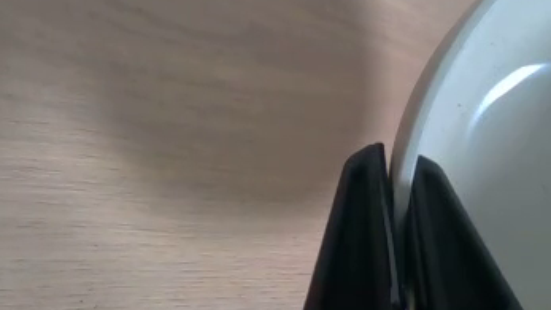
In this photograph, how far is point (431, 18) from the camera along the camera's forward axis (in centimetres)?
20.0

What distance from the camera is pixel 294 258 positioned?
15.9 centimetres

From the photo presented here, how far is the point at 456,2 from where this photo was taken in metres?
0.212

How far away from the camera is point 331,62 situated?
17.2cm

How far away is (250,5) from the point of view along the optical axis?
15.5 centimetres

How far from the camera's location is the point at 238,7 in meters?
0.153

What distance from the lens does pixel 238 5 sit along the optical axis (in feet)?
0.502
